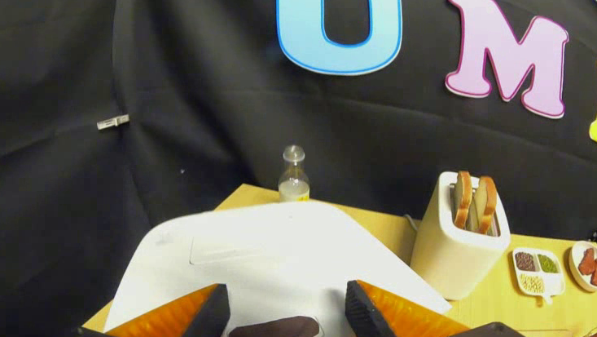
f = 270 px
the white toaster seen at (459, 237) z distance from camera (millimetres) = 302
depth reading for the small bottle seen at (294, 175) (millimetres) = 494
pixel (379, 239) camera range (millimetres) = 532
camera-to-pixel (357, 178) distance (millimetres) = 660
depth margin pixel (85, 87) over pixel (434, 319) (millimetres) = 449
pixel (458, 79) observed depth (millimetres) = 470
